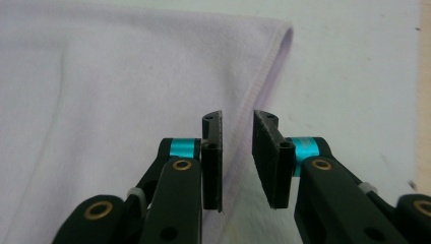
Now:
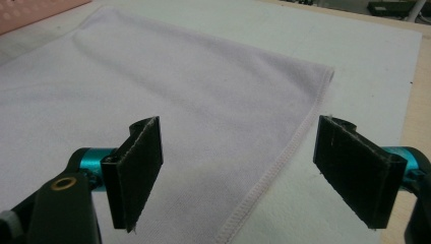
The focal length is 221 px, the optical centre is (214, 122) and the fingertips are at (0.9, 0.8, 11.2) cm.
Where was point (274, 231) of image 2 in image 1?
out of view
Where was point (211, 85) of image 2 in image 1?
[132, 79]
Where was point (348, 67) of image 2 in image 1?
[331, 22]
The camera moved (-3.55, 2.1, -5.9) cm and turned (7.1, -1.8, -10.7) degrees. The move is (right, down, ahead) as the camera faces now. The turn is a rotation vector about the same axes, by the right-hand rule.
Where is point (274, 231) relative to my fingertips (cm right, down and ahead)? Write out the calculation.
In image 1: out of view, so can't triangulate
Estimated depth ≈ 13.8 cm
Right of the camera = (x - centre x) · depth / focal length = (274 - 214) · 13.8 / 221 = 3.7 cm
Down from the camera = (y - centre y) · depth / focal length = (231 - 122) · 13.8 / 221 = 6.8 cm
From the fingertips = (right, down, depth) - fingertips = (3.7, 6.8, 13.8) - (0.9, 0.8, 11.2) = (2.8, 6.0, 2.6) cm
Would the fingertips close on that exact spot? no
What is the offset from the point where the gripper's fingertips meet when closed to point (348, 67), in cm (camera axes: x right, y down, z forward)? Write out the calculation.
In image 1: (331, 22)
Lens distortion: small
Without the rotation = (331, 22) rotated by (-7.1, 1.8, 10.7) degrees = (349, 75)
Disparity in y = 75 - 67 = 8 px, too small to triangulate
Estimated depth ≈ 24.5 cm
Right of the camera = (x - centre x) · depth / focal length = (348 - 214) · 24.5 / 221 = 14.9 cm
Down from the camera = (y - centre y) · depth / focal length = (67 - 122) · 24.5 / 221 = -6.1 cm
From the fingertips = (right, down, depth) - fingertips = (14.9, -6.1, 24.5) - (0.9, 0.8, 11.2) = (14.0, -6.9, 13.3) cm
Would the fingertips close on that exact spot? no
